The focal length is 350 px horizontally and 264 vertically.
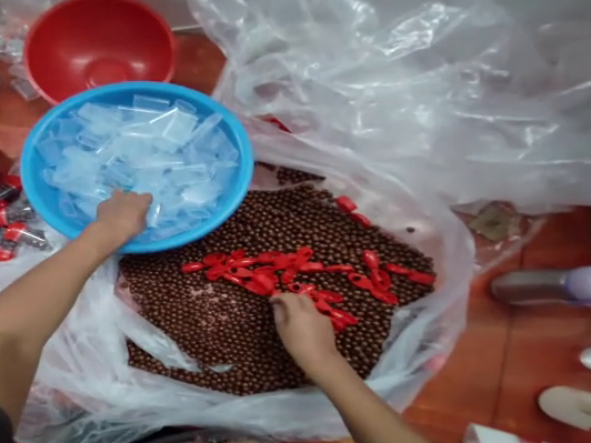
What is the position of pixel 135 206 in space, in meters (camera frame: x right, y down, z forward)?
(-0.205, -0.032, 0.434)

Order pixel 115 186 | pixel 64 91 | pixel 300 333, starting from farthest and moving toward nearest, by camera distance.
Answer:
1. pixel 64 91
2. pixel 115 186
3. pixel 300 333

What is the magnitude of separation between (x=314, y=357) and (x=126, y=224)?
0.315m

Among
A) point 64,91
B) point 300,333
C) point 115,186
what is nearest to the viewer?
point 300,333

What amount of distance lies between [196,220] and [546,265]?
606 millimetres

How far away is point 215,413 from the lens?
428mm

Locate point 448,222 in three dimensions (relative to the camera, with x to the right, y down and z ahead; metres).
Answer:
(0.187, 0.007, 0.564)

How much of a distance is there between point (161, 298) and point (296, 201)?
307mm

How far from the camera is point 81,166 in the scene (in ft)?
1.540

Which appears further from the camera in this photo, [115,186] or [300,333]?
[115,186]

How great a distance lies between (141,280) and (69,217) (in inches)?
6.87

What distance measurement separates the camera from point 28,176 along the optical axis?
415 mm

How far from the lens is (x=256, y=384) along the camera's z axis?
490mm

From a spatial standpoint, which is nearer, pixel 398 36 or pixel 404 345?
pixel 398 36

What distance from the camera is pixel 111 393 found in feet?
1.306

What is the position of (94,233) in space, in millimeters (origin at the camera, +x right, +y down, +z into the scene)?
(-223, 12, 355)

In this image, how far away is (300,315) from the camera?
1.530 feet

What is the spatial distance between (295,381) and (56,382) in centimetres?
35.9

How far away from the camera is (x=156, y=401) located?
1.359 feet

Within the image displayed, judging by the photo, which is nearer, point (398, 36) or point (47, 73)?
point (398, 36)

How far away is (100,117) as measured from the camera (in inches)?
19.03

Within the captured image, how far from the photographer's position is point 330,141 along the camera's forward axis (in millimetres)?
522

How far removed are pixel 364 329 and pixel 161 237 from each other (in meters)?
0.354
